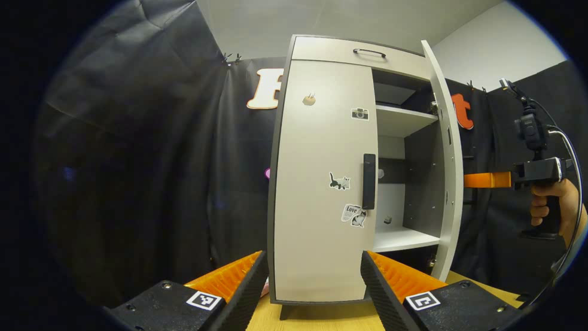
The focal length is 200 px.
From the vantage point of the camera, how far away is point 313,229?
435 mm

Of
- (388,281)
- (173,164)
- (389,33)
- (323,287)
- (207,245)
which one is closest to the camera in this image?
(388,281)

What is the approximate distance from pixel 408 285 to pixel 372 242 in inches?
15.62

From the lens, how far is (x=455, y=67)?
115.8 centimetres

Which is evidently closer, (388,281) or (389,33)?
(388,281)

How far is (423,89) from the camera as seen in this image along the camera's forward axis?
1.704 feet

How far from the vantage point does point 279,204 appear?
17.40 inches

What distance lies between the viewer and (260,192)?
864 mm

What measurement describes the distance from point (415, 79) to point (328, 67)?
30.3 cm

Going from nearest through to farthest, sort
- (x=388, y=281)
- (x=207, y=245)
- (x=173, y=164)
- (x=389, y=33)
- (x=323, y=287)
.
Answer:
(x=388, y=281)
(x=323, y=287)
(x=173, y=164)
(x=207, y=245)
(x=389, y=33)

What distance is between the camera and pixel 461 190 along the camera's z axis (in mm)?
340

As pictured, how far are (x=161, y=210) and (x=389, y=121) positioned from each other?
2.837 feet

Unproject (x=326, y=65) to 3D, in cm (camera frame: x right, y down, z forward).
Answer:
(8.8, -34.3, 50.0)

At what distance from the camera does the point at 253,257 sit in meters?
0.138

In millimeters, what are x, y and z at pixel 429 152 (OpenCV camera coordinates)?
(451, -52, 526)

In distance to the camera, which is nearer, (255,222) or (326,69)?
(326,69)

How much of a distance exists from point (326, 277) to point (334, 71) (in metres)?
0.657

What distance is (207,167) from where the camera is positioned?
874 mm

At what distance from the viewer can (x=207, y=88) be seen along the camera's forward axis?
31.27 inches

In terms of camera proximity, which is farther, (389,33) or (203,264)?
(389,33)

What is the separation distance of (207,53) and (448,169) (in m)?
1.081

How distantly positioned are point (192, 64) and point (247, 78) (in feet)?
1.303

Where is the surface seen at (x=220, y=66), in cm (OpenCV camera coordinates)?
(-42.1, -61.6, 86.9)
